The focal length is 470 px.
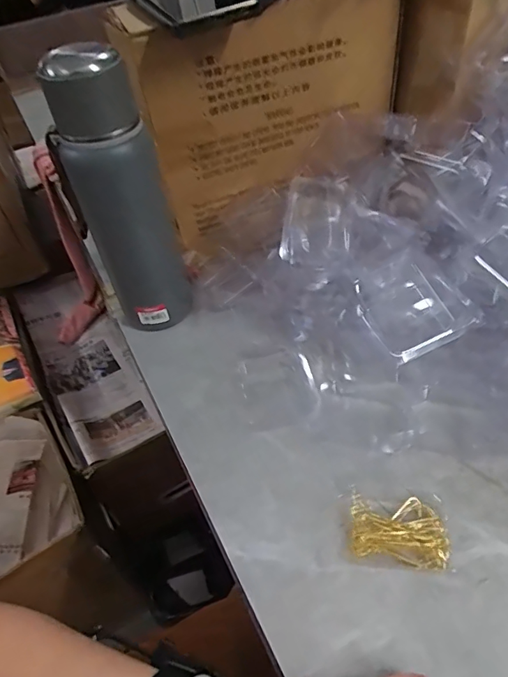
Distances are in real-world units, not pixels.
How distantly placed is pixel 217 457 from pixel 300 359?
13.6 centimetres

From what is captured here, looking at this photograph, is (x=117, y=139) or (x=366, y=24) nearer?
(x=117, y=139)

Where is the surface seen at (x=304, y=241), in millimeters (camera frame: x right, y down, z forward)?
(55, -106, 512)

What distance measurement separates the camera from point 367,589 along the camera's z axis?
1.130 feet

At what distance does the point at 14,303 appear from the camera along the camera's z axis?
1.070 m

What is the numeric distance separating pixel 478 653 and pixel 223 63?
0.530m

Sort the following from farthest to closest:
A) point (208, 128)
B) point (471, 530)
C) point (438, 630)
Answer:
point (208, 128)
point (471, 530)
point (438, 630)

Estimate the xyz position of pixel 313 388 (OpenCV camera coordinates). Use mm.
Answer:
(59, 50, 468)

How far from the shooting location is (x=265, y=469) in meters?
0.422

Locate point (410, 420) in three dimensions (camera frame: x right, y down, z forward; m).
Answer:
(0.146, 0.077, 0.439)

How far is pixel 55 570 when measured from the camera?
772mm

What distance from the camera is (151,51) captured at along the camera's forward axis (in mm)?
384

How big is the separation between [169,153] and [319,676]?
46.7 cm

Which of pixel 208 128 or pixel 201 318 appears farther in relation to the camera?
pixel 201 318

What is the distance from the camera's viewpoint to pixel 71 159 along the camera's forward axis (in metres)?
0.412

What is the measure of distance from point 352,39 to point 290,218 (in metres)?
0.192

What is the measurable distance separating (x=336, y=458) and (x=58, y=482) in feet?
2.800

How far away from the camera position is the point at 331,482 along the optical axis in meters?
0.404

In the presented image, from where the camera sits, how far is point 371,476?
0.403m

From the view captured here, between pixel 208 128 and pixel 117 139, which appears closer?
pixel 117 139

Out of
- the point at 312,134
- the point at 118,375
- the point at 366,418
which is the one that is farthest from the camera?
the point at 118,375

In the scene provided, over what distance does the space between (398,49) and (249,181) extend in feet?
0.691

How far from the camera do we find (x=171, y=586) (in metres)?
1.032
